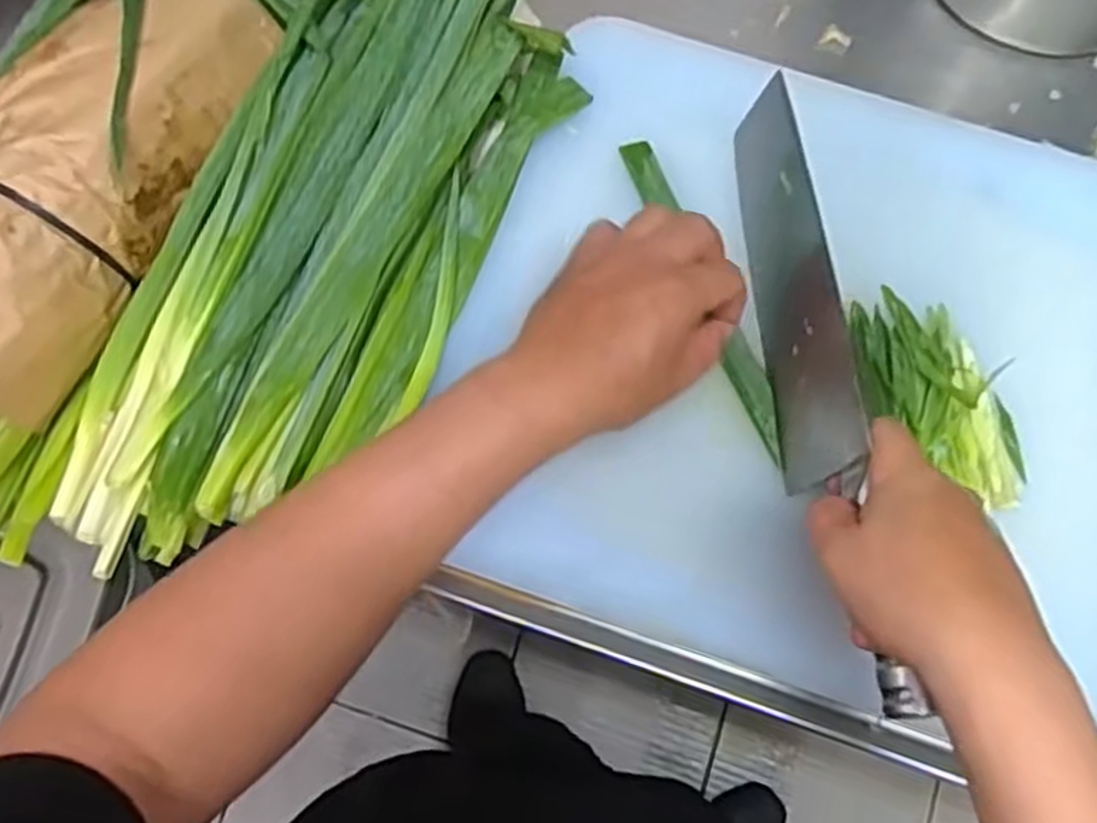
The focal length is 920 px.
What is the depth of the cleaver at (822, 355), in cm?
46.9
